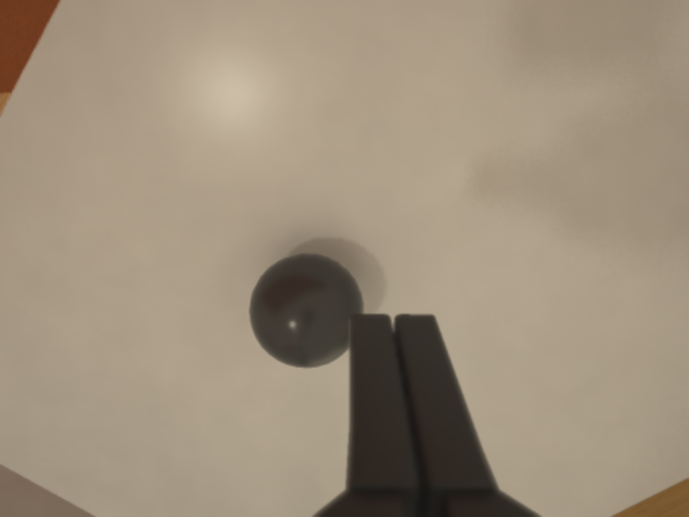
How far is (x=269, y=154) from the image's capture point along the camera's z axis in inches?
9.51

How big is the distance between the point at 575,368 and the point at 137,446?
0.351 metres

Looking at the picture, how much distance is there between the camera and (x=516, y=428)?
1.043 feet

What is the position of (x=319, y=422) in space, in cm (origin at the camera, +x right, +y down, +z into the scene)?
(-2.0, 12.9, 32.5)

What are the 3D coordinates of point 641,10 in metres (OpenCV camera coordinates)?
(0.146, -0.122, 0.203)

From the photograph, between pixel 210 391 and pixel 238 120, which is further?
pixel 210 391

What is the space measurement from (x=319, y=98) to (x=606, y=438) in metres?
0.325

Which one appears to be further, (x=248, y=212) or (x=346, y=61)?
(x=248, y=212)

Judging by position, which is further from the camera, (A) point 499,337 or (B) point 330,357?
(A) point 499,337

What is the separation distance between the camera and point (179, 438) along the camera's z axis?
34.0 cm

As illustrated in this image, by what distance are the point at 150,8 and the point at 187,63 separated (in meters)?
0.030

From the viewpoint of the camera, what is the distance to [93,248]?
273 mm

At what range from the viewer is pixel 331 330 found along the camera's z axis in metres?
0.215

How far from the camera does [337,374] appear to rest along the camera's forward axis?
1.002 feet

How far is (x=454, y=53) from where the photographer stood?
215mm

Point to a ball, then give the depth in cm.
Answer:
(304, 310), 21.1 cm

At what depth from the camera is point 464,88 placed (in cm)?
22.2

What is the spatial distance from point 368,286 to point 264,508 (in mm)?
244
